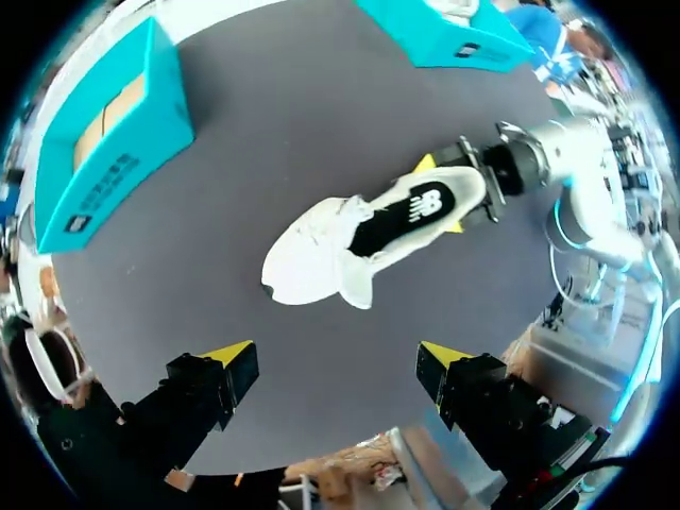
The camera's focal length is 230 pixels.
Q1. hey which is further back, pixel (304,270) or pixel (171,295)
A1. Pixel (171,295) is deeper.

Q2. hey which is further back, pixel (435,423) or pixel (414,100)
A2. Pixel (435,423) is deeper.

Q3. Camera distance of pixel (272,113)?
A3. Roughly 27.3 centimetres from the viewpoint.

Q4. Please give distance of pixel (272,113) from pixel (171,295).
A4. Best guess: 32.2 centimetres.

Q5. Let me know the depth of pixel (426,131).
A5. Looks like 30.8 centimetres.

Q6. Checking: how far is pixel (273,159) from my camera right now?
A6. Approximately 28.3 centimetres.

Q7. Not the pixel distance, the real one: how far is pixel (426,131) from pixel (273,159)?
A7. Looks like 25.0 centimetres.

